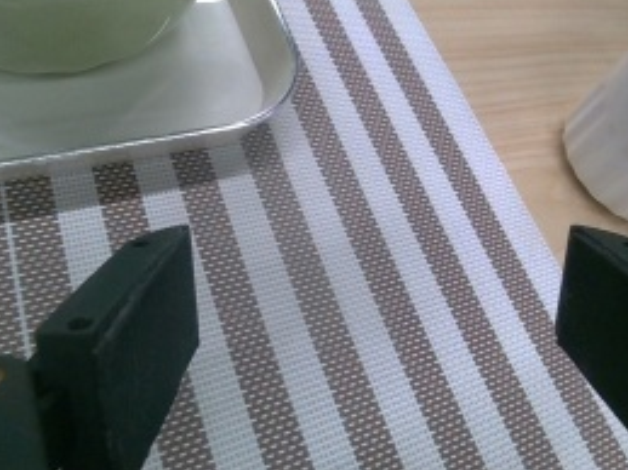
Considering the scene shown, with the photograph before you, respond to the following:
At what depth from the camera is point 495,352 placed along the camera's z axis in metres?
0.160

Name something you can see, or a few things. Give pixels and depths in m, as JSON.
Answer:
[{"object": "placemat", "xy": [347, 335], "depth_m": 0.152}]

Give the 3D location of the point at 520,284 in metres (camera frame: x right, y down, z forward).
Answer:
(0.069, 0.016, 0.173)

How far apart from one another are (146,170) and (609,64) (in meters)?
0.217

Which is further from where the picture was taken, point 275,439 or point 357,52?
point 357,52

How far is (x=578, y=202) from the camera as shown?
197 mm

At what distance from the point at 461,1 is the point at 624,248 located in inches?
7.30

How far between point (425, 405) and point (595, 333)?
0.069 meters

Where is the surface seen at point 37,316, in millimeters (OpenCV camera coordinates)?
(-69, 20, 134)

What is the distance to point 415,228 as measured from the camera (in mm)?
173

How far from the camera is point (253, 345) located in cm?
14.4

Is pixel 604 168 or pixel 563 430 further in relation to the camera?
pixel 604 168

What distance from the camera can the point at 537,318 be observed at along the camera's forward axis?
0.169 m

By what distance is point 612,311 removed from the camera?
8.4 centimetres

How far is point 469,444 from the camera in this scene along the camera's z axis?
146mm

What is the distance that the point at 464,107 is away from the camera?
0.204m

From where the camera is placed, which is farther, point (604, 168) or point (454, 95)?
point (454, 95)

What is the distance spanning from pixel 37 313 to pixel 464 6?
0.211 m
